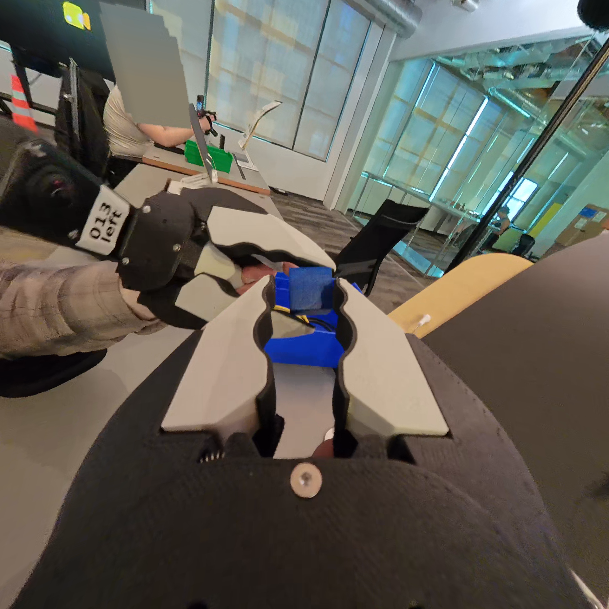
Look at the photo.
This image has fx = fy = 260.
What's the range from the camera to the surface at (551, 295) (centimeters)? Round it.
29 cm
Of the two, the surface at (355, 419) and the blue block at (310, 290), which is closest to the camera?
The surface at (355, 419)
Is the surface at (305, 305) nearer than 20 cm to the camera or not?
Yep
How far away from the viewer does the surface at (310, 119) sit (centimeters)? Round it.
446 cm
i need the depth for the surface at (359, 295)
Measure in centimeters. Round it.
12 cm
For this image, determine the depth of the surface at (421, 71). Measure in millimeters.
4288 mm
